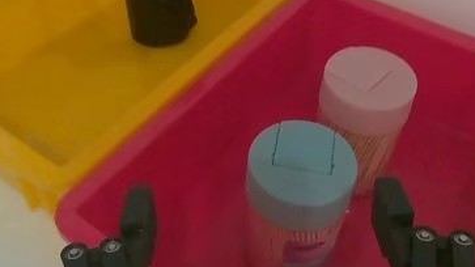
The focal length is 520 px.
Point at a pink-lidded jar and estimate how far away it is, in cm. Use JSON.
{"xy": [369, 85], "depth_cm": 26.9}
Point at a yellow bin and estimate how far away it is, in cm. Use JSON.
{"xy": [24, 70], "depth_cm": 39.4}
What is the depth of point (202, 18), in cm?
43.2
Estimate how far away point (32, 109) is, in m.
0.37
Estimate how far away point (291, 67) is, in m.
0.37
